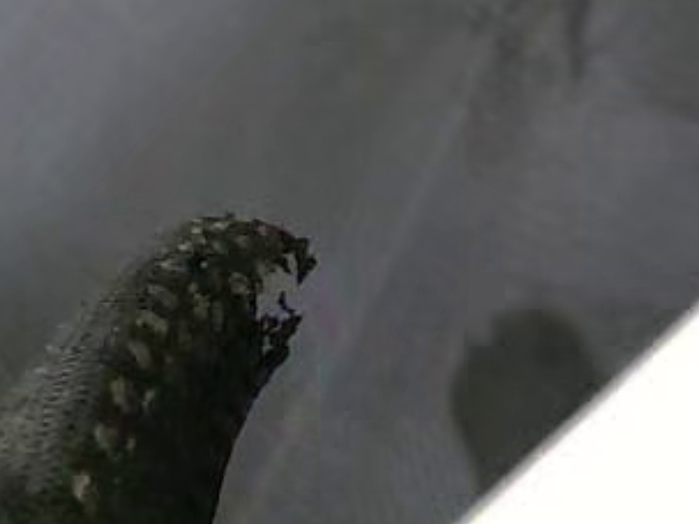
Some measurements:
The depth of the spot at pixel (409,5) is 17.4 cm.
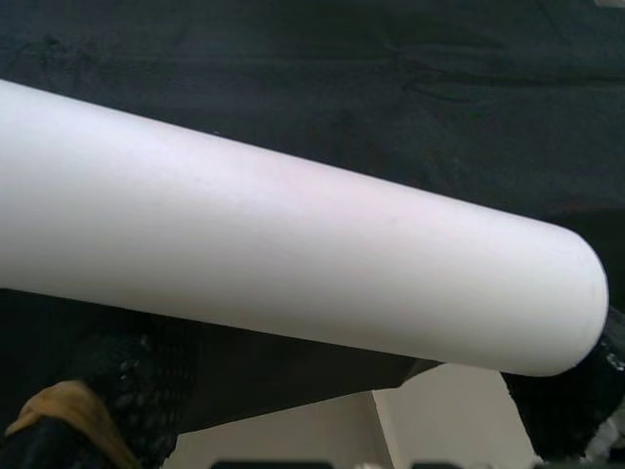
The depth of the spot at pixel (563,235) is 6.9 cm.
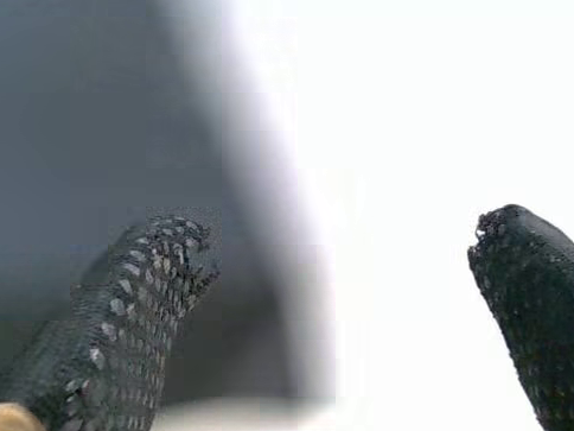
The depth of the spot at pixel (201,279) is 10.3 cm.
